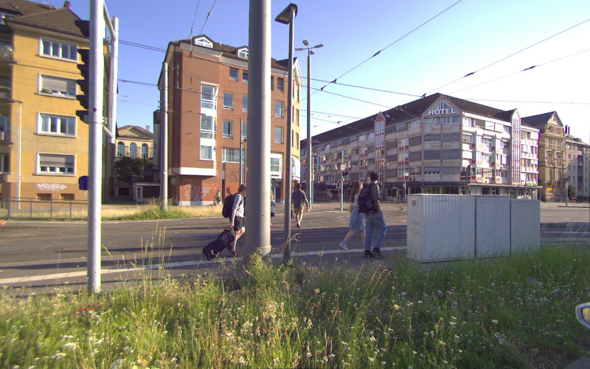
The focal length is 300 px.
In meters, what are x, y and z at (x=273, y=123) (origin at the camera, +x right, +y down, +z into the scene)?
(-3.04, -7.84, 39.05)

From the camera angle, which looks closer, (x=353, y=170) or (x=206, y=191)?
(x=206, y=191)

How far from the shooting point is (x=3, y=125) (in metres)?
27.1

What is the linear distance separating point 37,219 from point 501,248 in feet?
54.4

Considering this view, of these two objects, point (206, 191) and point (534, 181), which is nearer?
point (206, 191)

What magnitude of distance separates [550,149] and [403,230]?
311 ft

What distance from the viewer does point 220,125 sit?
3553 cm

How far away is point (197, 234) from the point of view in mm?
9539

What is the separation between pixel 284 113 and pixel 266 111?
3.37 ft

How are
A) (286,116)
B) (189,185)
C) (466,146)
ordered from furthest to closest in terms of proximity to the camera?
(466,146) > (189,185) > (286,116)

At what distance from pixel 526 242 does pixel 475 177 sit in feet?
200

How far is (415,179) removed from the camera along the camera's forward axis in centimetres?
5976

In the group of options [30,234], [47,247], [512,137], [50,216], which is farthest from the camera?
[512,137]

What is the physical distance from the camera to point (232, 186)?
651 centimetres

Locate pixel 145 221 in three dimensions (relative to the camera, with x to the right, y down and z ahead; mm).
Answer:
(-6716, 1463, 13358)

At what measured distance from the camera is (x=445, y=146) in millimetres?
56793

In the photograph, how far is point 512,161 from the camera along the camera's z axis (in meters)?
65.4

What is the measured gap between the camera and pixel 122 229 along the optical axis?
34.9ft

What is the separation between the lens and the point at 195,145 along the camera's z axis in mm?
33140

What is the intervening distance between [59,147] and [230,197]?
93.9ft

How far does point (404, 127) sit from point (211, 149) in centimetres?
4299

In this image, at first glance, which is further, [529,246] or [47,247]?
[47,247]

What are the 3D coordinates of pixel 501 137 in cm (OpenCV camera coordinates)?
(4321, -991, 6387)
